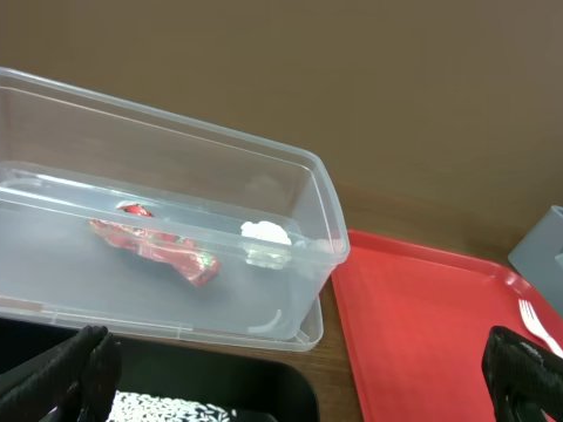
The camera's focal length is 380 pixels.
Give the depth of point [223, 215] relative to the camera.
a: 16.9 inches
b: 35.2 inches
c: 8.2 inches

a

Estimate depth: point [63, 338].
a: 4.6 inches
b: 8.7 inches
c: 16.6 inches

b

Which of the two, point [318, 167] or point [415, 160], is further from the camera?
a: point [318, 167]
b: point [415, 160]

b

